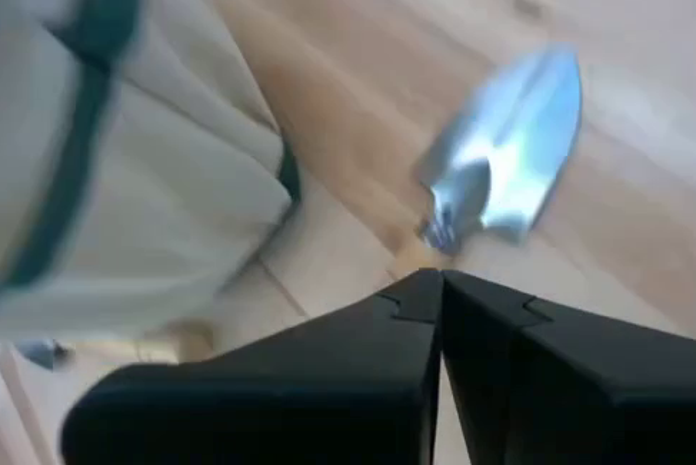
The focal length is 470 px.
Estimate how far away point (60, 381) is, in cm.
25.3
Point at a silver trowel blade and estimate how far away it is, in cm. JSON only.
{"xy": [492, 162], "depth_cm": 16.5}
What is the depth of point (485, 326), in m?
0.071
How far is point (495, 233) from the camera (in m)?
0.163
